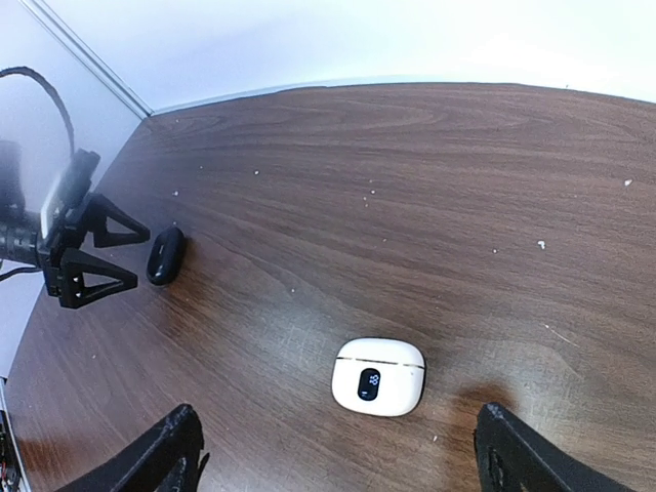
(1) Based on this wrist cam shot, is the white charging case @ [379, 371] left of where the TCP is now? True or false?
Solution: False.
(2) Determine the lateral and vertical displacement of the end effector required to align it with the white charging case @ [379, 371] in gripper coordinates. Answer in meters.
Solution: right 0.024; down 0.051
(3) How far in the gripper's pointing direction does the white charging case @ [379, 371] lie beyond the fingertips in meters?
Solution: 0.076
